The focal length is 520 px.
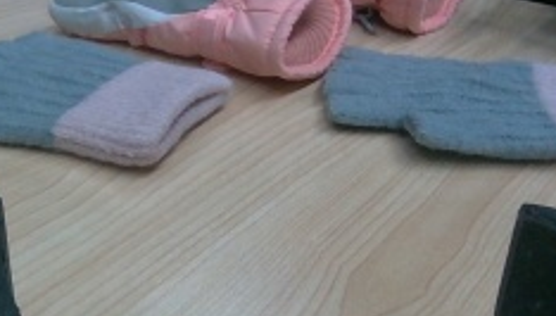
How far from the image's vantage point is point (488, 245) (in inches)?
7.72

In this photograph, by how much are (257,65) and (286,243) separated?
0.119 meters

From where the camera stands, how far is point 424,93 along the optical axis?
0.901 ft

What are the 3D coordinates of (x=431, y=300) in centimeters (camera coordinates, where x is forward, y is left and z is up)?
(17.1, -4.9, -4.6)

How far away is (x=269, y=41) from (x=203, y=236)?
12.1cm

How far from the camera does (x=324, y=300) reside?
0.547 feet

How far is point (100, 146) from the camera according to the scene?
218 millimetres

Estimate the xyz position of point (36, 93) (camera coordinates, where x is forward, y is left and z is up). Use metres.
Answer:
(0.248, 0.121, 0.033)

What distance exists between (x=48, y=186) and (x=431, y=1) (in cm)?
28.3

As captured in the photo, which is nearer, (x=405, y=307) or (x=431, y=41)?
(x=405, y=307)

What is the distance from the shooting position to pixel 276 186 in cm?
21.7

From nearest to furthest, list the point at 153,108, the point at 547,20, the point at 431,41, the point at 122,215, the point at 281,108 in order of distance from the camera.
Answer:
1. the point at 122,215
2. the point at 153,108
3. the point at 281,108
4. the point at 431,41
5. the point at 547,20

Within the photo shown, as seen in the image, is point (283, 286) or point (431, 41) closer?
point (283, 286)

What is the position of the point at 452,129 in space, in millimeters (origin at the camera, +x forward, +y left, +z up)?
(243, -76, 12)

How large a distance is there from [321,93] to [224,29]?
0.063 m

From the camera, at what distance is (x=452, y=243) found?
0.195 m

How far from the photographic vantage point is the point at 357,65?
0.993ft

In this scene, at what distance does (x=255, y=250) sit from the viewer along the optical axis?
7.20 inches

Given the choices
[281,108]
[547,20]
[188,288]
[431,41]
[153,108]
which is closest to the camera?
[188,288]

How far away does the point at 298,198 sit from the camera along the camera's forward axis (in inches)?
8.29

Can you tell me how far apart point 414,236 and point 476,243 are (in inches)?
0.86
